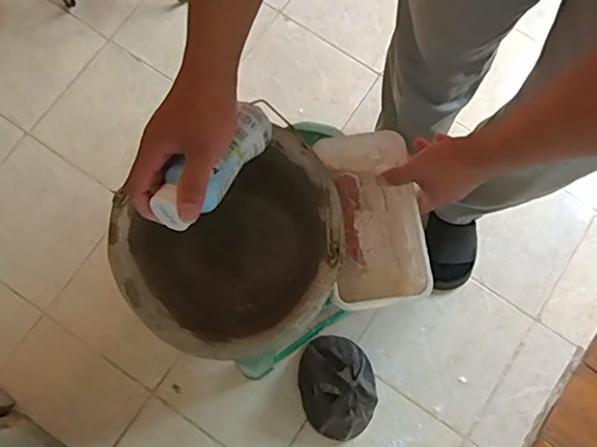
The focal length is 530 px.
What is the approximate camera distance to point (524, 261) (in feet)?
4.032

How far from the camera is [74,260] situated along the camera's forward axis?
1.211 meters

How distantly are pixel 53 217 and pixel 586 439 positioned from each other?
1314 millimetres

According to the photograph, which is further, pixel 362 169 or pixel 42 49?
pixel 42 49

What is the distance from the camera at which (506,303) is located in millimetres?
1207

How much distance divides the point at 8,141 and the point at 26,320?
1.470 feet

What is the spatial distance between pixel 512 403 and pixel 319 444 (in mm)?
434

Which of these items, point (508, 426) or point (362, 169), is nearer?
point (362, 169)

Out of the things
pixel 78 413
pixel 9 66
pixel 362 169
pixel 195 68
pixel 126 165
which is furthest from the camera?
pixel 9 66

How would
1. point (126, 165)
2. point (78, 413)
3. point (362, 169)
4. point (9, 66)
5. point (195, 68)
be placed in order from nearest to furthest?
point (195, 68)
point (362, 169)
point (78, 413)
point (126, 165)
point (9, 66)

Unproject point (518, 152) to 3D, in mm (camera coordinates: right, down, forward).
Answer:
(201, -65, 483)

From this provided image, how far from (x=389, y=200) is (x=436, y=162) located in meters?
0.120

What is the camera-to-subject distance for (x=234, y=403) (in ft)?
3.731

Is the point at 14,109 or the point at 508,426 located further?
the point at 14,109

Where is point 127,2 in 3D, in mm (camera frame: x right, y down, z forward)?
(-449, -581, 1386)

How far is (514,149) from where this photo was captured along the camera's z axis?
1.602 ft

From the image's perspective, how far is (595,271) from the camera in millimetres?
1235

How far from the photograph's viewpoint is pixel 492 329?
1.186m

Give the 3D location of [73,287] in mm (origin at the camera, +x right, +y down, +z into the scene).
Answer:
(-511, 146, 1200)

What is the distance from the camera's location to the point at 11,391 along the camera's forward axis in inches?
45.13

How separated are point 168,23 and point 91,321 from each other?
2.499 ft

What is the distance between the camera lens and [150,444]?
1.112 meters

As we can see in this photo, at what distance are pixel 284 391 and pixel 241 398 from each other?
3.68 inches
